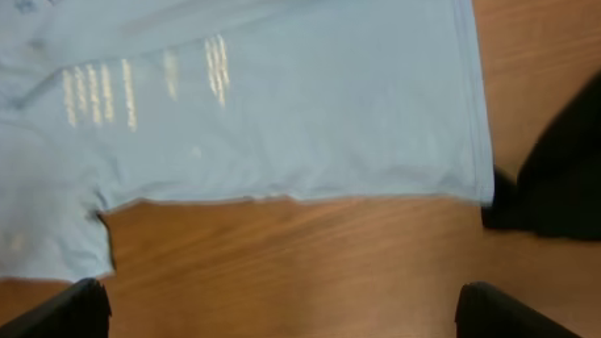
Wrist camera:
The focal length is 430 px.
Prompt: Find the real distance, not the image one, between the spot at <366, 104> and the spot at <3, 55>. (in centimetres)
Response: approx 49.8 centimetres

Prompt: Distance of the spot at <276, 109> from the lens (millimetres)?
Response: I'd estimate 439 millimetres.

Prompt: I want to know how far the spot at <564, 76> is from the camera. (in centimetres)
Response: It's 36.0 centimetres away.

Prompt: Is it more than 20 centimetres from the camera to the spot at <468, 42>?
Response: Yes

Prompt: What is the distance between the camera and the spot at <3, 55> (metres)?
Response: Estimated at 0.553 metres.

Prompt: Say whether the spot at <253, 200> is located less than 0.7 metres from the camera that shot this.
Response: Yes

